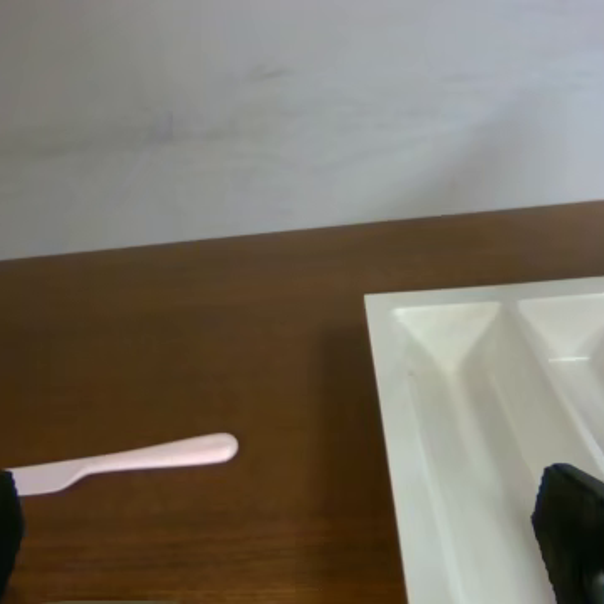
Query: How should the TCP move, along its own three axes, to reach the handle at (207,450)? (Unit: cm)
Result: 4.6 centimetres to the left, then 15.4 centimetres down, then 18.7 centimetres forward.
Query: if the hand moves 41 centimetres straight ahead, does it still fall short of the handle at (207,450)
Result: No.
